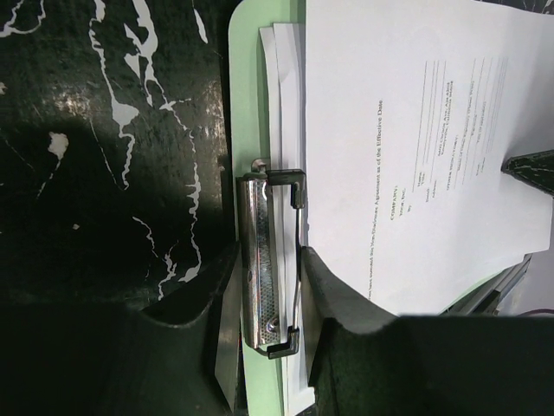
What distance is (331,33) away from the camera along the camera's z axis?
0.478ft

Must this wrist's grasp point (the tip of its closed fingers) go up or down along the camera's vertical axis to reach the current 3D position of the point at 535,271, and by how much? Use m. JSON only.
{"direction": "down", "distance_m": 0.104}

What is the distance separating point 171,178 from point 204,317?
0.218 feet

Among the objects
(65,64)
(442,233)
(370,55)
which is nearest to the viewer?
(65,64)

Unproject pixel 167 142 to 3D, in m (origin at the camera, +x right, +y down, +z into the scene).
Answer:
(-0.039, -0.024, 0.118)

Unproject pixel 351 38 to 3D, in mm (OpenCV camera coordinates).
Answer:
(33, -79, 153)

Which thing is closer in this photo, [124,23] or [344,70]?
[124,23]

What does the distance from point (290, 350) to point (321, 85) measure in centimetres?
13.0

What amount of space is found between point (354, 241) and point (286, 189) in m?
0.072

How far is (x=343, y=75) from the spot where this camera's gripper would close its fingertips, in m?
0.089

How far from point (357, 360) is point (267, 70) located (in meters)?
0.115

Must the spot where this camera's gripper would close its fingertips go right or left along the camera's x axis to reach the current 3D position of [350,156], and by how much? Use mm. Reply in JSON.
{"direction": "right", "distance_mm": 39}

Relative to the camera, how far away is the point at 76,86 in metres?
0.095

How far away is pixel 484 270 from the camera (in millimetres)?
323

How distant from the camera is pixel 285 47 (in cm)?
13.5

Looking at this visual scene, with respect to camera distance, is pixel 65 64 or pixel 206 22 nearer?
pixel 65 64

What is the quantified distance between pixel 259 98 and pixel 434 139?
137 mm

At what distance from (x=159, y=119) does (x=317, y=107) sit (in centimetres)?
7.1

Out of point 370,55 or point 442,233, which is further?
point 442,233

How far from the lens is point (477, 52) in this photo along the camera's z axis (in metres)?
0.216

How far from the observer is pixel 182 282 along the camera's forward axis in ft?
0.457

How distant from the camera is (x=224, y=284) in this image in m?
0.098

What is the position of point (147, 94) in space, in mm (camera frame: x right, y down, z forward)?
(-42, -38, 109)

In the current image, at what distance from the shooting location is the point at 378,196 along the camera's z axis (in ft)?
0.664

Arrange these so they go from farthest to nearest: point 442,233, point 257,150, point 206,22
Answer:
1. point 442,233
2. point 257,150
3. point 206,22

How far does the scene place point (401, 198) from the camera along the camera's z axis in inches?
8.51

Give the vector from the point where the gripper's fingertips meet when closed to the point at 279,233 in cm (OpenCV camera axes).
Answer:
(0.2, -0.9, 0.3)
